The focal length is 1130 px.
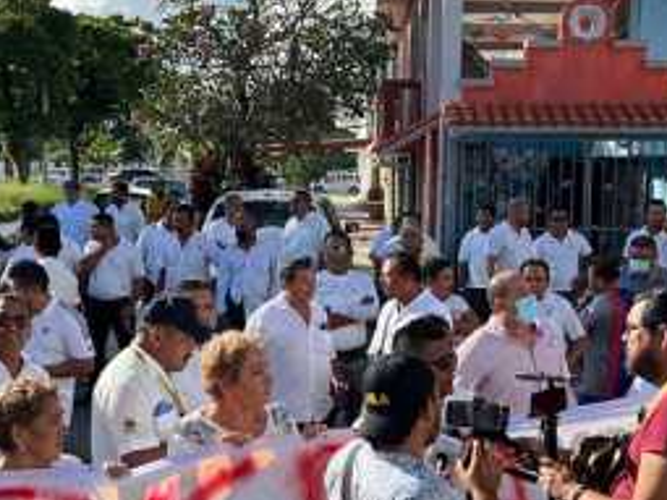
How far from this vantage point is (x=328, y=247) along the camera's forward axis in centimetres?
816

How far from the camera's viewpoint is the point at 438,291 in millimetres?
6753

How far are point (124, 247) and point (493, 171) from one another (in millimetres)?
5335

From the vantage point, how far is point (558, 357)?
5.79 m

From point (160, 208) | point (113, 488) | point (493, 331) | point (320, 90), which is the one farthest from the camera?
point (320, 90)

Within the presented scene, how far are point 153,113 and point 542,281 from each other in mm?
16479

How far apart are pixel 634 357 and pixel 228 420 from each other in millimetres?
1352

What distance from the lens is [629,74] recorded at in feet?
45.5

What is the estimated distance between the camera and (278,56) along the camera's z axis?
22.0m

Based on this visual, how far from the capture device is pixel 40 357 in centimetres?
590

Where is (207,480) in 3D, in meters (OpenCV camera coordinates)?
(-0.40, 0.74, 3.63)

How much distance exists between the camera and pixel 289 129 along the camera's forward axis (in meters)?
22.1

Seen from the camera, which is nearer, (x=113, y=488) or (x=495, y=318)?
(x=113, y=488)

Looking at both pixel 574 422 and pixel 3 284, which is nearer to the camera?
pixel 574 422

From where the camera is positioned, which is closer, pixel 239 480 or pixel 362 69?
pixel 239 480

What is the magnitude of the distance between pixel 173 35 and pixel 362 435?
19923 mm

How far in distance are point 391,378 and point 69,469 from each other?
1322 mm

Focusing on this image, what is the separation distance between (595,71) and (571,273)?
388 centimetres

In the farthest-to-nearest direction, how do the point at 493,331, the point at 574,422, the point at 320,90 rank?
the point at 320,90, the point at 493,331, the point at 574,422

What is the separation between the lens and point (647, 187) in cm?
1390

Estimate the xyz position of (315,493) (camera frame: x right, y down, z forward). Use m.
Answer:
(-0.06, 0.79, 3.67)

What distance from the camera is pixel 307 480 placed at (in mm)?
3684

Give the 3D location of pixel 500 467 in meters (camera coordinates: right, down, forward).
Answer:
(0.45, 0.58, 3.02)
